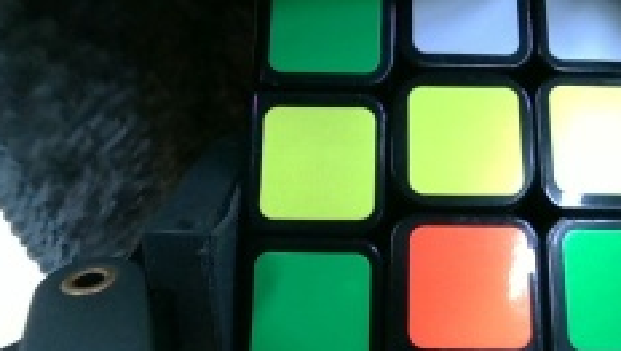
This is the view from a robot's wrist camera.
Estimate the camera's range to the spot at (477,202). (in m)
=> 0.081m
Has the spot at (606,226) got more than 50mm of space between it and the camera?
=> Yes
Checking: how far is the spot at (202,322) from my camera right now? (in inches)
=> 3.0in
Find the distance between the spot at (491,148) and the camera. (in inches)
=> 3.3in
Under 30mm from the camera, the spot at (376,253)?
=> No
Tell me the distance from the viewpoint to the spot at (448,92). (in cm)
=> 8.6cm
